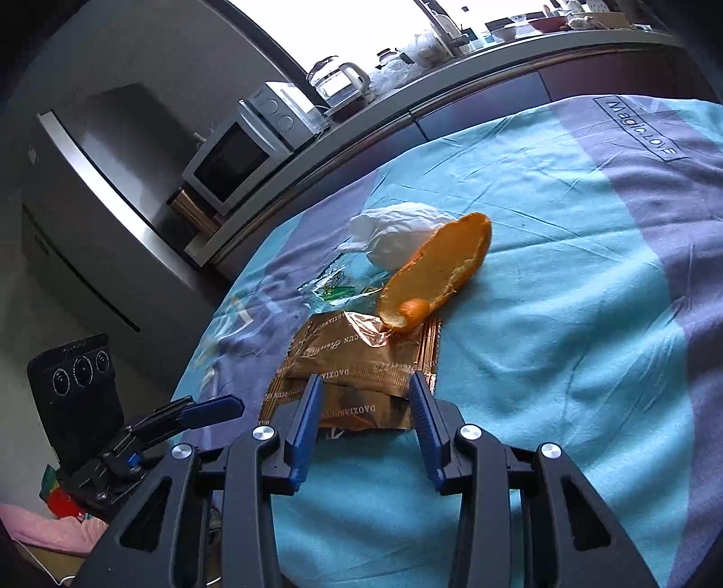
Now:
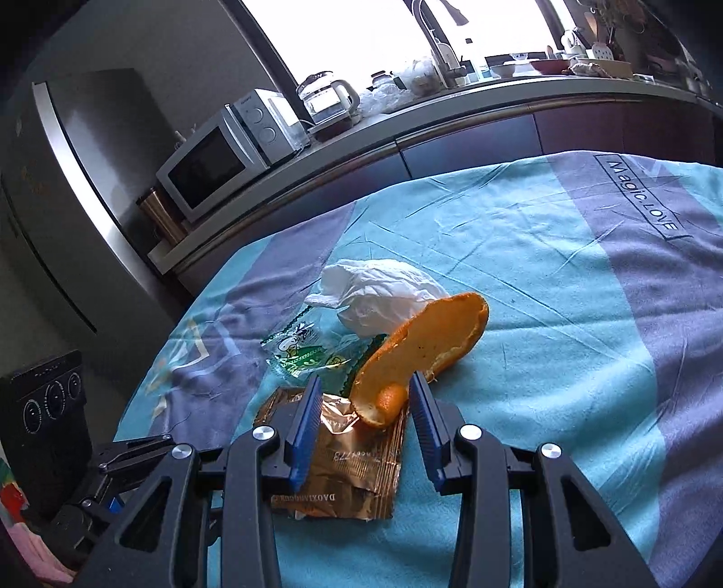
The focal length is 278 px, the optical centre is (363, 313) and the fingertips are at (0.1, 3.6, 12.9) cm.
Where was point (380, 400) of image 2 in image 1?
[404, 308]
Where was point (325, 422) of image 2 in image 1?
[363, 338]
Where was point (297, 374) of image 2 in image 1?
[333, 303]
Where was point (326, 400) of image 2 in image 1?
[362, 319]
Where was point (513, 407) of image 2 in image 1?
[529, 308]
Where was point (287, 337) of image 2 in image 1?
[322, 277]
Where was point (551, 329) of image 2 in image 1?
[560, 242]
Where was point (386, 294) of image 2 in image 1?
[406, 230]
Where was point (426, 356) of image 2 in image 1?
[444, 273]
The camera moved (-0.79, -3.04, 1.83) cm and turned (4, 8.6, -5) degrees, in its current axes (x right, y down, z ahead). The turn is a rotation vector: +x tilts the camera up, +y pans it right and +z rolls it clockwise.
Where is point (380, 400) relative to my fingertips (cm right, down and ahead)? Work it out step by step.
In image 1: (404, 308)
Lens distortion: small
With the camera's turn undone = (404, 308) rotated by (-4, -8.6, 5) degrees = (361, 329)
Parallax in y = 329 - 400 = -71 px
Pixels from centre = 329 - 313 = 16 px
Depth = (focal length · move down - pixels from centre · move ahead) / parallax = (278 · (-3.04) - 16 · 1.83) / (-71) = (-845.12 - 29.28) / (-71) = -874.4 / (-71) = 12.3 cm
Right of the camera ≈ 0.7 cm
Down from the camera ≈ 4.0 cm
Offset = (right, down, depth) - fingertips = (0.7, 4.0, 12.3) - (0.1, 3.6, 12.9) = (0.6, 0.4, -0.6) cm
If I closed now, would that point be between the fingertips? yes
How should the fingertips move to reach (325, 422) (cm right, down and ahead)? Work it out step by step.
In image 1: (363, 338)
Lens distortion: too large to triangulate
Estimated depth ≈ 12.3 cm
Right of the camera ≈ -1.8 cm
Down from the camera ≈ 5.1 cm
Offset = (right, down, depth) - fingertips = (-1.8, 5.1, 12.3) - (0.1, 3.6, 12.9) = (-1.9, 1.5, -0.6) cm
If I closed now, would that point be between the fingertips? maybe
